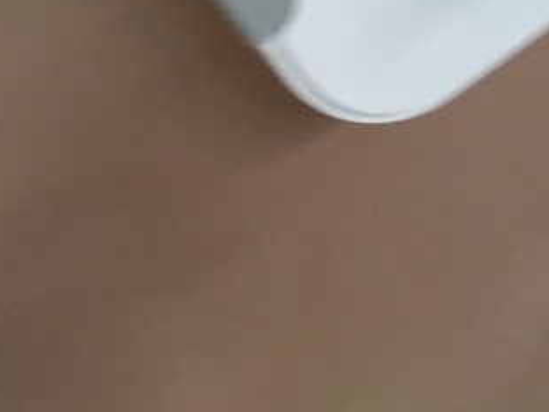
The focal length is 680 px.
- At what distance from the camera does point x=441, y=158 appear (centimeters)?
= 55.0
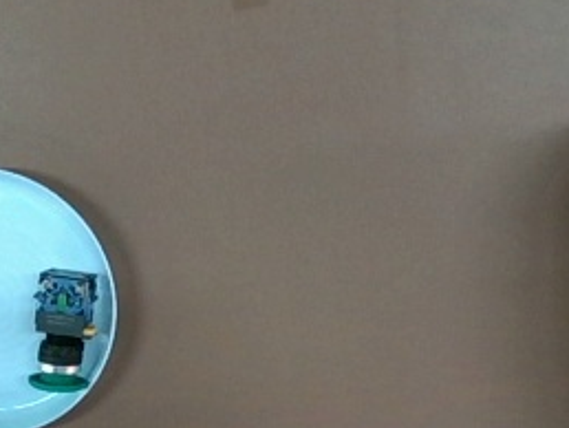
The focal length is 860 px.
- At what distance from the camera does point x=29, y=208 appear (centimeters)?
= 57.2
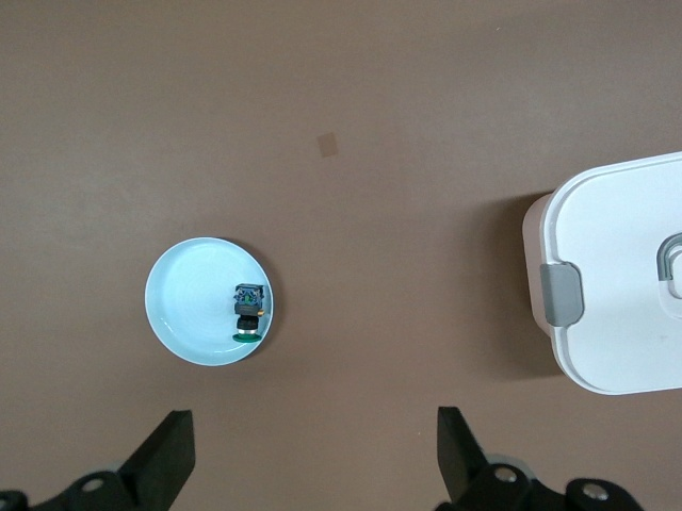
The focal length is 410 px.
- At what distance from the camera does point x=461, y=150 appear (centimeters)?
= 54.9
